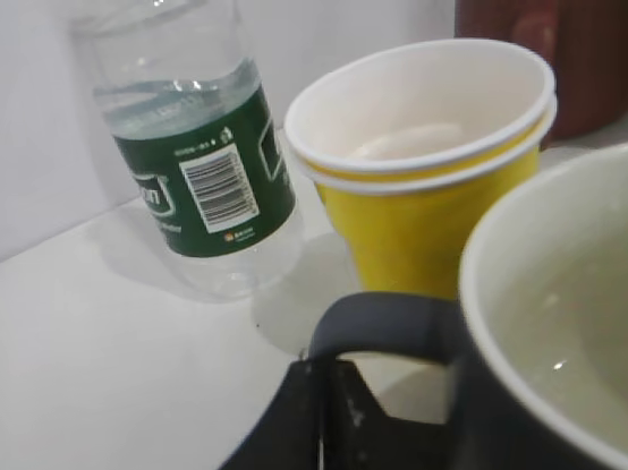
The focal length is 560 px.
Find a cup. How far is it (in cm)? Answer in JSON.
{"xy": [410, 138], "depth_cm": 18.5}
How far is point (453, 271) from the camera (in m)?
0.151
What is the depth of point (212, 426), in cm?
18.2
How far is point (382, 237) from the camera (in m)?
0.145
